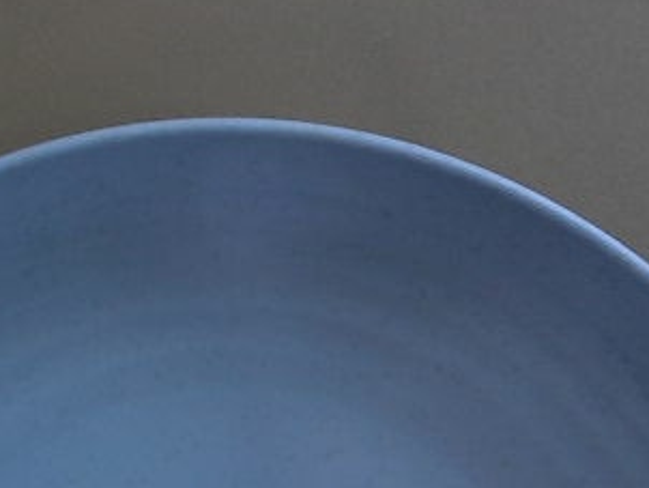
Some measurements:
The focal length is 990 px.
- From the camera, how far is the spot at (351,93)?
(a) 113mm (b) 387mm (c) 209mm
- c
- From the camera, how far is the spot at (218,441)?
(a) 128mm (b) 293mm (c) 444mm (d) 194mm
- d
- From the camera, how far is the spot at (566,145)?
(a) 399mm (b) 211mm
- b
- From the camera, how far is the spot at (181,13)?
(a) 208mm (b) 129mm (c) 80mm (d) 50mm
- a
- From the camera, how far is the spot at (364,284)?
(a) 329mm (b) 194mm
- b
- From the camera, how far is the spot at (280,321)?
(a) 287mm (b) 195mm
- b
